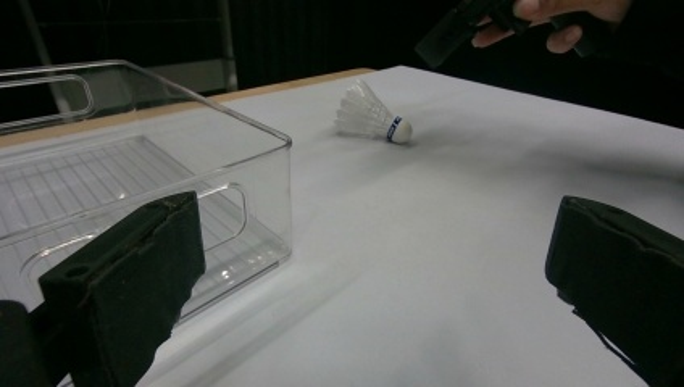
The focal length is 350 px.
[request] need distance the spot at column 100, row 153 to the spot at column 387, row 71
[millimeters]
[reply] about 512 millimeters
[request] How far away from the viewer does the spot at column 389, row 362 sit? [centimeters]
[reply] about 16.4 centimeters
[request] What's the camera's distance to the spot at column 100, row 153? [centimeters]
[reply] about 32.8 centimeters
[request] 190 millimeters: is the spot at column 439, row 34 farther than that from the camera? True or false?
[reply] true
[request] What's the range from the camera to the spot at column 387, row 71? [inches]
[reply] about 26.7 inches
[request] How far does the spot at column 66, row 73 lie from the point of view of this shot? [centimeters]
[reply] about 29.9 centimeters
